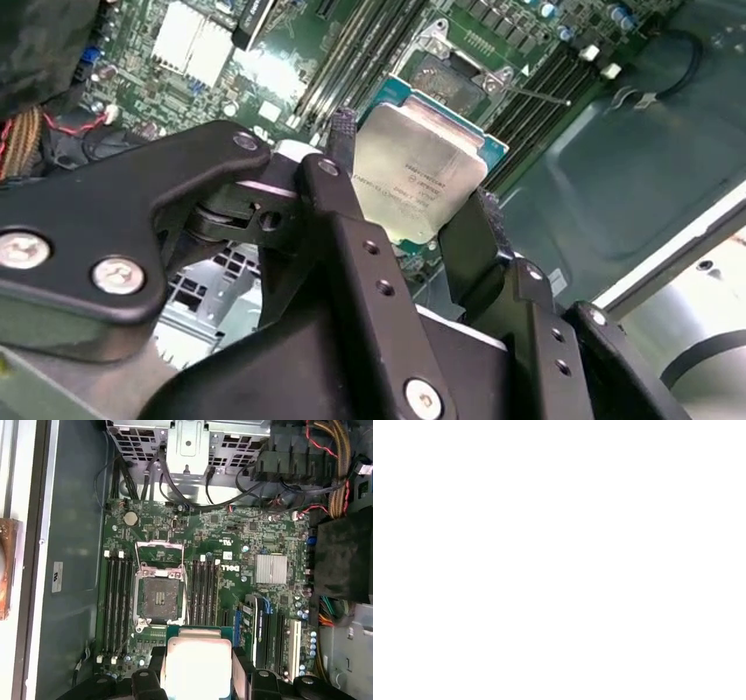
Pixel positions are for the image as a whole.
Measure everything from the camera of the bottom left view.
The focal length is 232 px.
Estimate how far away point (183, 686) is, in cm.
14.9
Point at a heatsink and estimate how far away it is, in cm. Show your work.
Pixel: (271, 569)
Edge pixels: (256, 569), (287, 569)
Apparent size = 287 - 256 = 31 px
True size ~ 4.6 cm
Distance = focal length * true size / apparent size = 232 * 4.6 / 31 = 34.4 cm
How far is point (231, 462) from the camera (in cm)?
34.1
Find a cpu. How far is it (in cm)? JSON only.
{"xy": [196, 662], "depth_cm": 14.9}
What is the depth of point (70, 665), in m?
0.273
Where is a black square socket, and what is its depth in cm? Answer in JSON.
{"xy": [159, 598], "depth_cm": 33.5}
